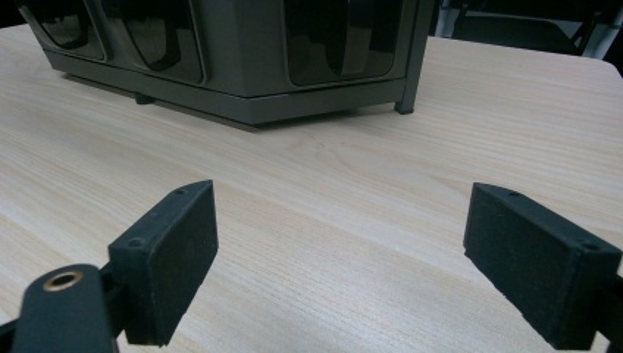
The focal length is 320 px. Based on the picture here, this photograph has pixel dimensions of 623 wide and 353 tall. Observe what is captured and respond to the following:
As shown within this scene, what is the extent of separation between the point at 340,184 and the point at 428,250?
0.05 metres

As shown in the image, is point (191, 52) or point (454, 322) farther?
point (191, 52)

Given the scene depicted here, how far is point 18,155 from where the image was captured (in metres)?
0.16

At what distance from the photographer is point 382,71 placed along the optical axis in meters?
0.17

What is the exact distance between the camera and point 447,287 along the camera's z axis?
4.00 inches

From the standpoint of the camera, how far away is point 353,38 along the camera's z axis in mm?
140

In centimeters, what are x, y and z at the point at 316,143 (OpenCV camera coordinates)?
(0.3, -1.8, 17.1)

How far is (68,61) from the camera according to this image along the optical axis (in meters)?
0.23

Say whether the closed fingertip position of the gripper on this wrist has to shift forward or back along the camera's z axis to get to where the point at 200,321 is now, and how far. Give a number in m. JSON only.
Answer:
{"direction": "back", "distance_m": 0.021}

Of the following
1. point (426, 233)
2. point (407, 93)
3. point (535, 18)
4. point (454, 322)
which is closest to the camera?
point (454, 322)

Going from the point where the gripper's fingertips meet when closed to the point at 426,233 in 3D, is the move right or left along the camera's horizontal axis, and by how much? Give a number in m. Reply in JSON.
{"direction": "right", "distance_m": 0.035}

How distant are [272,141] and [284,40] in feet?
0.17

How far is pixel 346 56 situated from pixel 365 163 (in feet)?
0.17

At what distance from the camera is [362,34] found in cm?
13.9

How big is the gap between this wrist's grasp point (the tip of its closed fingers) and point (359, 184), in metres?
0.03

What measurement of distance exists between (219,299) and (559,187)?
0.15 metres

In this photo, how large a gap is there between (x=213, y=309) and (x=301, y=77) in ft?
0.38

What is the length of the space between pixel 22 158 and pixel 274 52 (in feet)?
0.45

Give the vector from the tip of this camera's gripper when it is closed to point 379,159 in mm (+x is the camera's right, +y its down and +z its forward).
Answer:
(25, -15, 46)

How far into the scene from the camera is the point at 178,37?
16.0cm

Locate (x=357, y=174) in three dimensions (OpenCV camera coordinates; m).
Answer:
(0.022, -0.001, 0.149)

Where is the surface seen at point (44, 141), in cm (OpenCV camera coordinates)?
(-14.5, -1.9, 17.3)

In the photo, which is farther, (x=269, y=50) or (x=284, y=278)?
(x=269, y=50)

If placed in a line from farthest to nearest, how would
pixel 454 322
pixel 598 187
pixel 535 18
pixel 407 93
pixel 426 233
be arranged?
pixel 535 18 > pixel 407 93 > pixel 598 187 > pixel 426 233 > pixel 454 322

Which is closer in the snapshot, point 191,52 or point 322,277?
point 322,277

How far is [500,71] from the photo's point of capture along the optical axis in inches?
10.65

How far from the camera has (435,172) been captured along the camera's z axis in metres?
0.15
